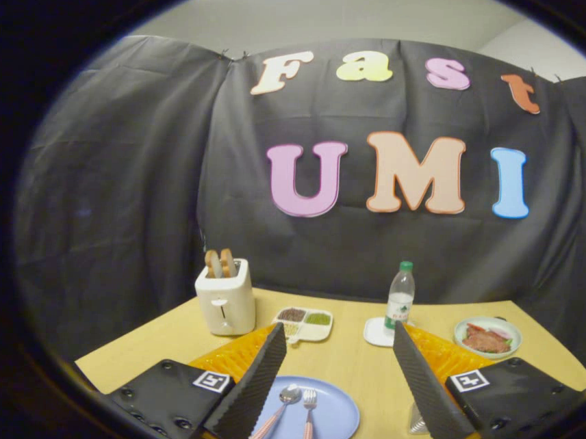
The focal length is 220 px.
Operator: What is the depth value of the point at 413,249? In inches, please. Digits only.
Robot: 27.1
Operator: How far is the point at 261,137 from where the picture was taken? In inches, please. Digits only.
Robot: 35.8
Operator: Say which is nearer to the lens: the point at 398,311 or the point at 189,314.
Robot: point at 398,311
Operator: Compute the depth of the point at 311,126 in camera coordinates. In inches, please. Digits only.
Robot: 32.5
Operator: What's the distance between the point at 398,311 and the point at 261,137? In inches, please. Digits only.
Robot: 35.3
